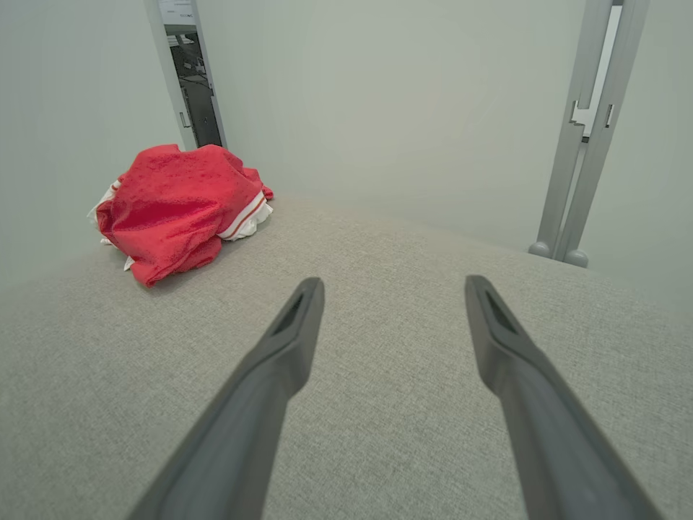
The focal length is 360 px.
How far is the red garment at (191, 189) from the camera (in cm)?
41.8
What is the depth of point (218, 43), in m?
0.971
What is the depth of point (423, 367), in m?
0.260
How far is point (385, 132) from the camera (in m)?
0.800
